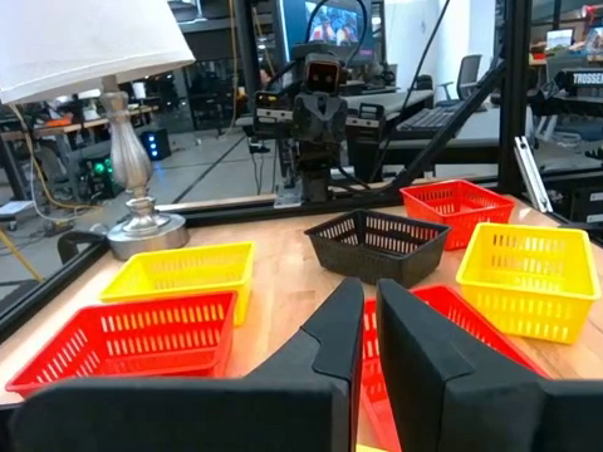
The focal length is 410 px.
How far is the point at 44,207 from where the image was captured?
167.71 inches

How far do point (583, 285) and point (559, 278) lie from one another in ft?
0.253

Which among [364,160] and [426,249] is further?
[364,160]

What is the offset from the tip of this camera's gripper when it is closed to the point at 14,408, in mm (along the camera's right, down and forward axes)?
(-209, 102, 174)

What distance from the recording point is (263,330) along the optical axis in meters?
0.418

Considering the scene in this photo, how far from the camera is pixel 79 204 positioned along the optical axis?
164.53 inches

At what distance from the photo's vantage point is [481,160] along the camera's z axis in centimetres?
91.2

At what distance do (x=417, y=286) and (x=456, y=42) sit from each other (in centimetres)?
395.7

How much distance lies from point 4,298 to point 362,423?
9.953 ft

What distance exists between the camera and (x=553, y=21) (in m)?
3.424

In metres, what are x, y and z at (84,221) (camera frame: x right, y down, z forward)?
(-1.979, -0.039, 3.859)

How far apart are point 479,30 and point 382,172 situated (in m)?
3.430

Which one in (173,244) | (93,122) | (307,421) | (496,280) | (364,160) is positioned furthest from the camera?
(93,122)

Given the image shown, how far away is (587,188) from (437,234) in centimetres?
43.9

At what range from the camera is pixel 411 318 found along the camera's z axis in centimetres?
7.8

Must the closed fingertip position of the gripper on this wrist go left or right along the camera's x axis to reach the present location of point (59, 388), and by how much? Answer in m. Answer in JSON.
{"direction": "left", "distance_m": 0.038}

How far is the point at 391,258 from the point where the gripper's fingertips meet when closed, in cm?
33.7

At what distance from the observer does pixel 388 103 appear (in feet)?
3.786

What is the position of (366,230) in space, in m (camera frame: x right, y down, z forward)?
(0.094, 0.006, 0.578)

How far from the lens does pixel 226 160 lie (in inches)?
215.08

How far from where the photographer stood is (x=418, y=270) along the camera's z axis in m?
0.458

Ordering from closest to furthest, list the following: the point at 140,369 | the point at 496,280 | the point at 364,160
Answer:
1. the point at 140,369
2. the point at 496,280
3. the point at 364,160

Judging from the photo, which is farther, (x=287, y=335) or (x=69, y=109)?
(x=69, y=109)

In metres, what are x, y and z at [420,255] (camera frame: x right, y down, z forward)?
(0.133, 0.033, 0.446)

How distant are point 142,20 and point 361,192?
0.446 metres

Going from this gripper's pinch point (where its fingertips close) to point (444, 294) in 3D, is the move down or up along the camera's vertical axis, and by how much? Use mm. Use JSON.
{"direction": "down", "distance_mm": 38}

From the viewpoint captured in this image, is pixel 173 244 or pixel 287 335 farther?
pixel 173 244
